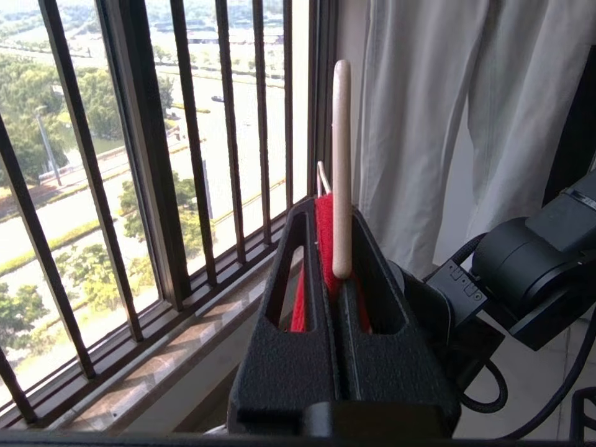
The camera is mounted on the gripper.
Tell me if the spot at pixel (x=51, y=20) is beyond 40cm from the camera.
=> yes
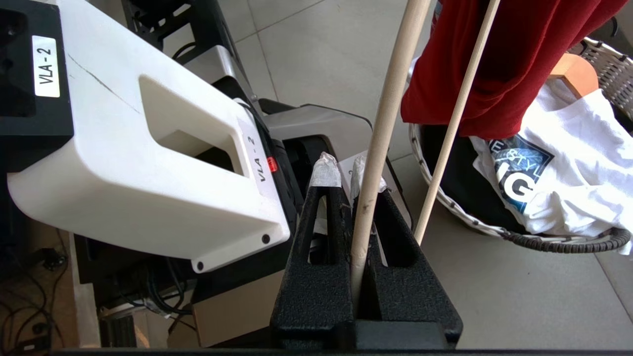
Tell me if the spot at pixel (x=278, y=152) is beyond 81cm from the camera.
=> no
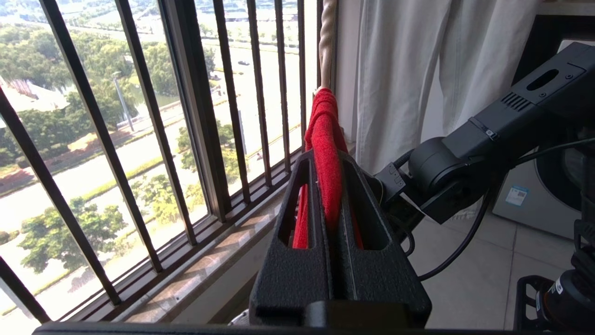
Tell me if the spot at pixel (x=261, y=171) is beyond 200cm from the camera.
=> no
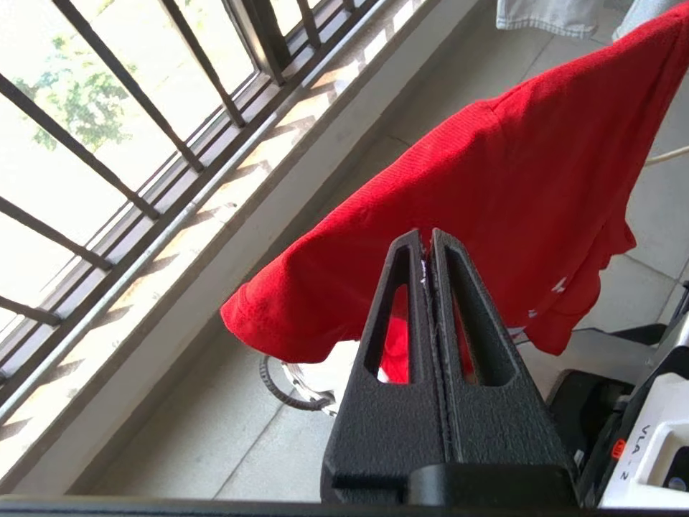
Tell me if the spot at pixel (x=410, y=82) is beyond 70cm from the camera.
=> yes
